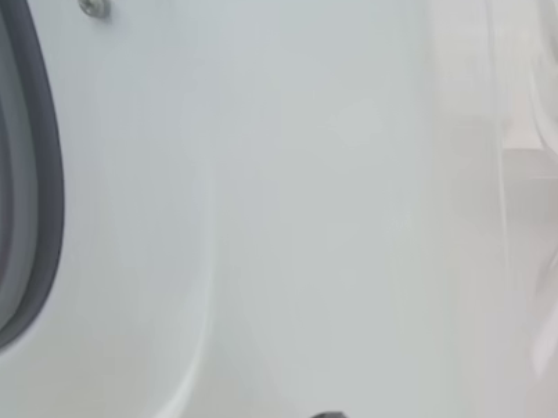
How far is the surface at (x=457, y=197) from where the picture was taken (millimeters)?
163
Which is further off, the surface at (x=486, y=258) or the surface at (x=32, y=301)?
surface at (x=32, y=301)
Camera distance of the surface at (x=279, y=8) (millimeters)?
158
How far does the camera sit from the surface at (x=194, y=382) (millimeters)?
238
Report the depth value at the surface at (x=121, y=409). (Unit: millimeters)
295
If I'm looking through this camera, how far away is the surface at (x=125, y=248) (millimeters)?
249
